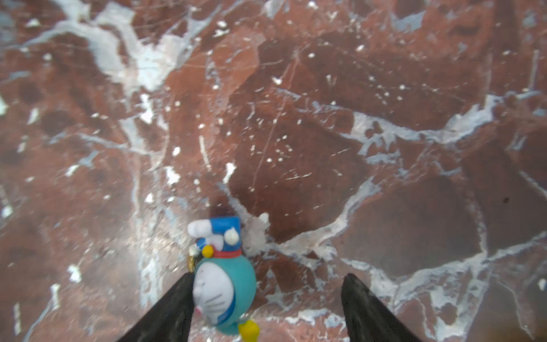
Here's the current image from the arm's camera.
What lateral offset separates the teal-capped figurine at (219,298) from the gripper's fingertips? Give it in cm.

1.9 left

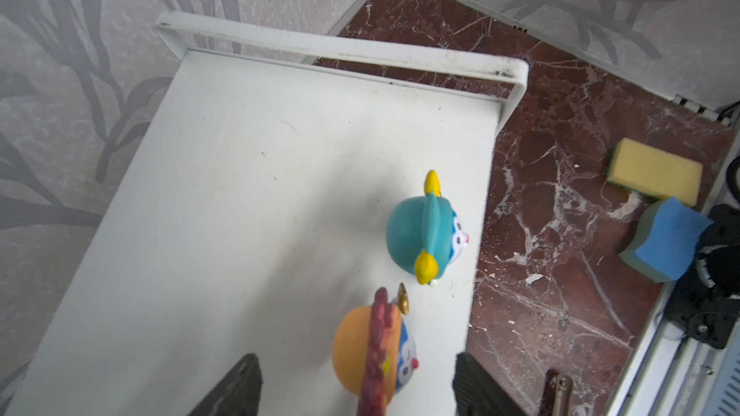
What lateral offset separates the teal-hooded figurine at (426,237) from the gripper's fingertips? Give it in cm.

2.2 right

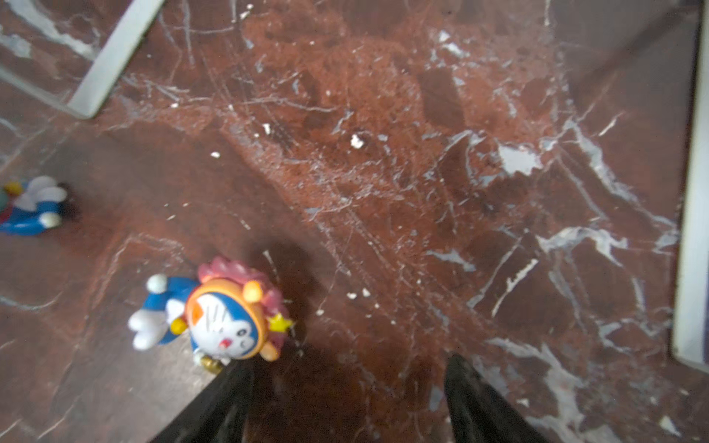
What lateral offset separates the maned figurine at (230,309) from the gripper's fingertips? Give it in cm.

3.4 left

